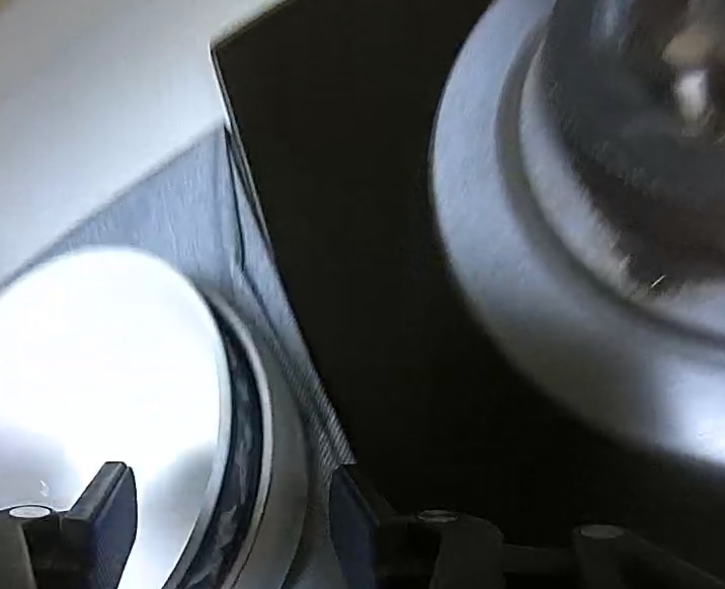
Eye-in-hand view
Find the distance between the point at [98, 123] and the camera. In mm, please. about 340 millimeters
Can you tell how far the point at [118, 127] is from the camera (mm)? about 331 millimeters
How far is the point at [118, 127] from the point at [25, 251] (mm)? about 72 millimeters
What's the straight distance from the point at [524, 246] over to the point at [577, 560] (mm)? about 130 millimeters
